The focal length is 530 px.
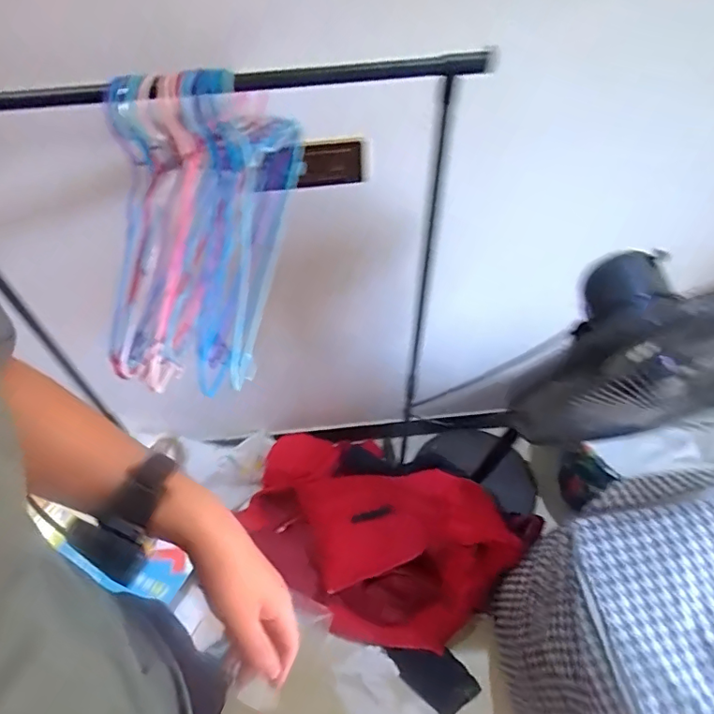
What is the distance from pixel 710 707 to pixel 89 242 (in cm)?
124.0

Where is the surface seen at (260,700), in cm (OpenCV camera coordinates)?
(-21.9, 78.3, 115.4)

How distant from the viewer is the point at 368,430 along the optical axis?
150.5 centimetres

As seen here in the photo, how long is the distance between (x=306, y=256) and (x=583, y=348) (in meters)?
0.52

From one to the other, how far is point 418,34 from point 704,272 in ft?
1.70

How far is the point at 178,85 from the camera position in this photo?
0.52 metres

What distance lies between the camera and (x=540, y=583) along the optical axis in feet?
3.64

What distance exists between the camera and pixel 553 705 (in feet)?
3.08

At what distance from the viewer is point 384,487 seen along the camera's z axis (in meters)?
1.32

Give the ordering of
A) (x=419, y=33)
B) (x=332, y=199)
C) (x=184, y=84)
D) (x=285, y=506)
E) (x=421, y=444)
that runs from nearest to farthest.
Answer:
(x=184, y=84) → (x=419, y=33) → (x=332, y=199) → (x=285, y=506) → (x=421, y=444)

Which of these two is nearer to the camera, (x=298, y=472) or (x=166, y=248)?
(x=166, y=248)

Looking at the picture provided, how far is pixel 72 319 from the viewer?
41.13 inches

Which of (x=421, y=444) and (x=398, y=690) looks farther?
(x=421, y=444)

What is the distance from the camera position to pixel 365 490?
133.8 centimetres

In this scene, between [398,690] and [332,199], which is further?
[398,690]

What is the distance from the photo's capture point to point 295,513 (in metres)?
1.38

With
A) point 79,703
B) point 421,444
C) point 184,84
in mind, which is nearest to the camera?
point 79,703

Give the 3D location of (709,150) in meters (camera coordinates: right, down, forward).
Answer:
(0.354, -0.206, 0.549)

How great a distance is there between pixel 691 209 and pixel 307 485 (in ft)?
3.42

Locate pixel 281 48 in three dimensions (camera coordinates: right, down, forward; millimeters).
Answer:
(-139, -564, 1006)

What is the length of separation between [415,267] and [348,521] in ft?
2.42

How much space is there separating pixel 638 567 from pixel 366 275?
0.66 m

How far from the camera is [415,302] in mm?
953
